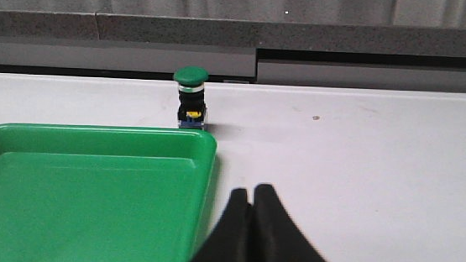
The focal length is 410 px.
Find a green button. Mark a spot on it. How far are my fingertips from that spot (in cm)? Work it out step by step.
Where the fingertips would meet: pixel (259, 218), depth ≈ 11.7 cm
Green button: pixel (191, 76), depth ≈ 44.5 cm
Forward = object depth − fingertip depth = 44.5 − 11.7 = 32.8 cm
Right of the fingertips ≈ -6.6 cm
Down from the fingertips ≈ -6.3 cm
Total distance = √(forward² + right² + down²) = √(32.8² + (-6.6)² + (-6.3)²) = 34.0 cm
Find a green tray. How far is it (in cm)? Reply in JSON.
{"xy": [94, 209], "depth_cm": 37.3}
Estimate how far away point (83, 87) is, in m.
0.591
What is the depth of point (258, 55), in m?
0.604
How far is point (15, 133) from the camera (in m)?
0.442
